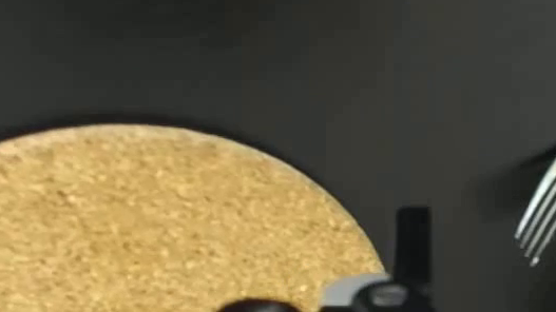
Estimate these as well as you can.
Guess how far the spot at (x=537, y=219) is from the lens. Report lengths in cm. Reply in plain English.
The estimated depth of the spot at (x=537, y=219) from the camera is 26.9 cm.
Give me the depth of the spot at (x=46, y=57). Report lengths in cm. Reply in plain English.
The distance from the camera to the spot at (x=46, y=57) is 20.9 cm.
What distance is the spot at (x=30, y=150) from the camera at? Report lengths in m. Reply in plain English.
Measured from the camera, the spot at (x=30, y=150) is 0.208 m away.
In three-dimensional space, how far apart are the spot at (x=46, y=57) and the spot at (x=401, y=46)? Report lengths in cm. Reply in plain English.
The real-world distance between the spot at (x=46, y=57) and the spot at (x=401, y=46) is approximately 9.6 cm.
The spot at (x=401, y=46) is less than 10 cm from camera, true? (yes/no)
No
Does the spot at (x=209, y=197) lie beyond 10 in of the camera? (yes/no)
No
